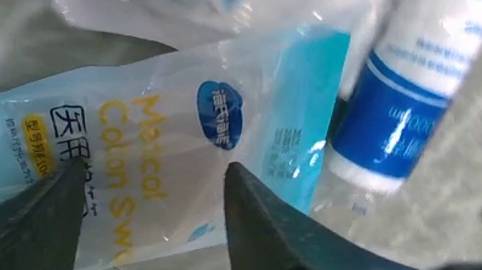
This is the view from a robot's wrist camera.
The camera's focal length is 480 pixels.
> Do we move right or left to line up with the blue-and-white bottle at (419,79)?
right
